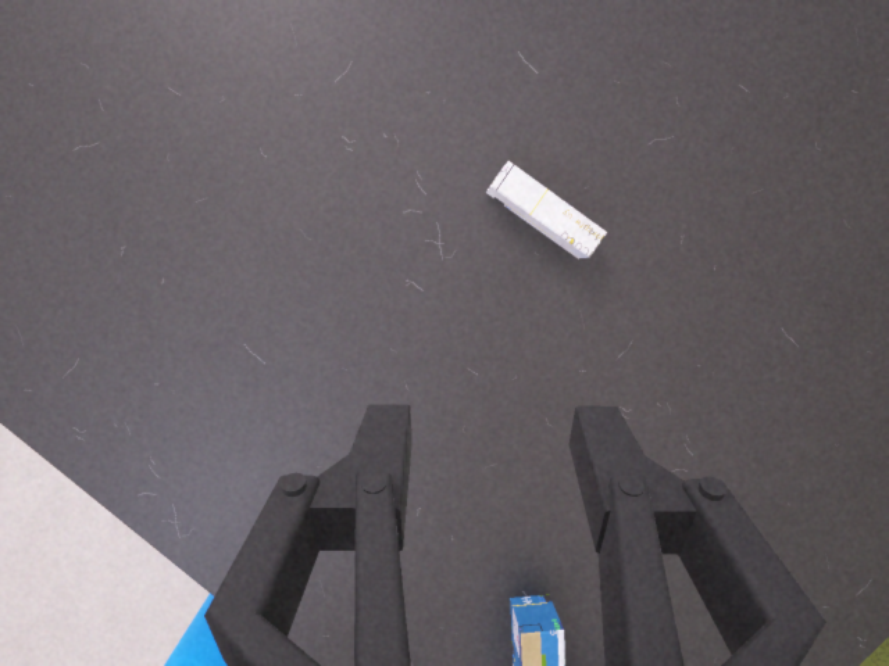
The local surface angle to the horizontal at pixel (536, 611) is 90 degrees.
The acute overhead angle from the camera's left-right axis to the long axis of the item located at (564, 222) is 34 degrees.
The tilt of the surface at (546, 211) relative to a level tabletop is 0 degrees.
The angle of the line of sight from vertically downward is 7 degrees.
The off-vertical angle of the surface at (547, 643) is 90 degrees.
